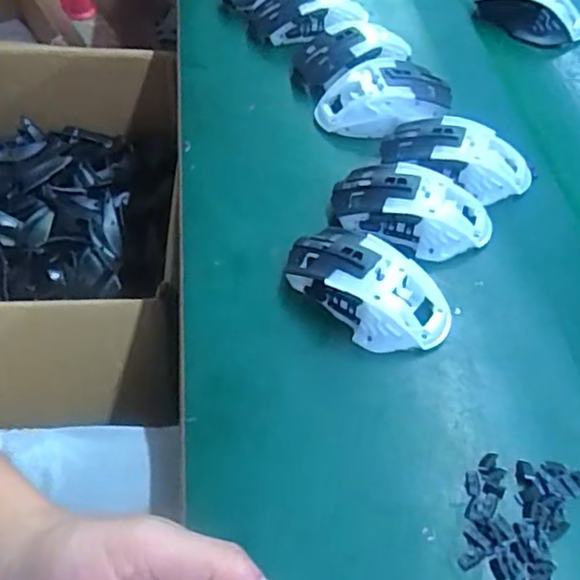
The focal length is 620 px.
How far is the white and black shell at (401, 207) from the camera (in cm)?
45.2
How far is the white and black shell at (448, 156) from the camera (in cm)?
48.3
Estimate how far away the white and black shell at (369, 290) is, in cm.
41.1
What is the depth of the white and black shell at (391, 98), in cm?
52.9
